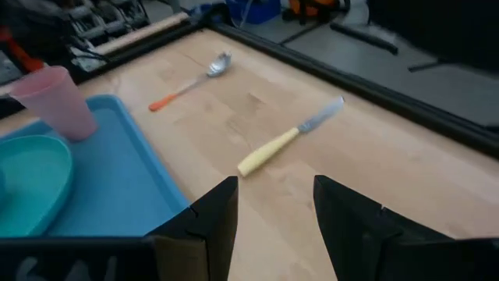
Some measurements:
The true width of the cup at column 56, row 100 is 7.5 cm.
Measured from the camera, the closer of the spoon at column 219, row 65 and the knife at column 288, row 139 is the knife.
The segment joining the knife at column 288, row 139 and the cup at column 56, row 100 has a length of 35.6 cm.
